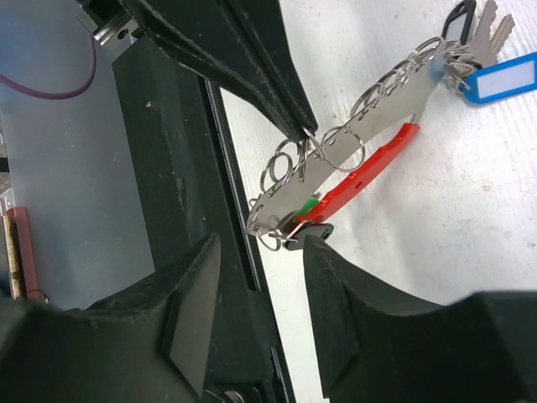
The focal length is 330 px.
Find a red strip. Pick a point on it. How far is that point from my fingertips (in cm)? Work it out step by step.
Where the fingertips would meet: pixel (260, 242), depth ≈ 14.9 cm
Red strip: pixel (361, 178), depth ≈ 22.3 cm
Forward = object depth - fingertip depth = 22.3 - 14.9 = 7.4 cm
Right of the fingertips ≈ 6.7 cm
Down from the fingertips ≈ -3.3 cm
Distance = √(forward² + right² + down²) = √(7.4² + 6.7² + (-3.3)²) = 10.5 cm
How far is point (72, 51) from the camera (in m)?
0.49
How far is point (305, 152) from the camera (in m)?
0.16
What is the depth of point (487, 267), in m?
0.22
